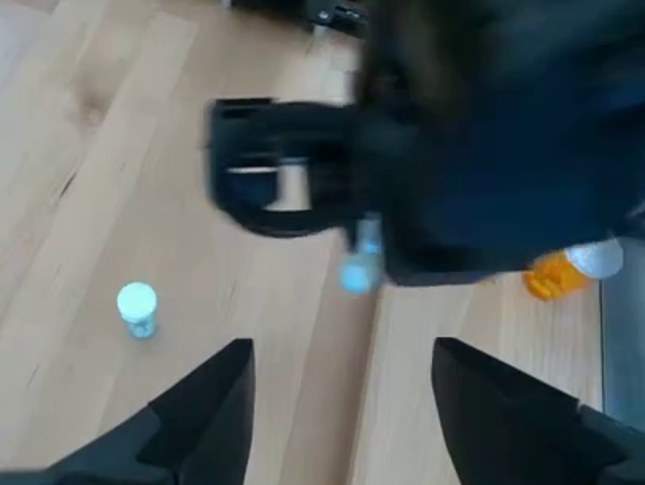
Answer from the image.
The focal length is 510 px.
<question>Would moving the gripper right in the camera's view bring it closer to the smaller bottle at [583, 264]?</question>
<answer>yes</answer>
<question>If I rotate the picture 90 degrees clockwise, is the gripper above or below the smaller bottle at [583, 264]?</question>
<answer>above</answer>
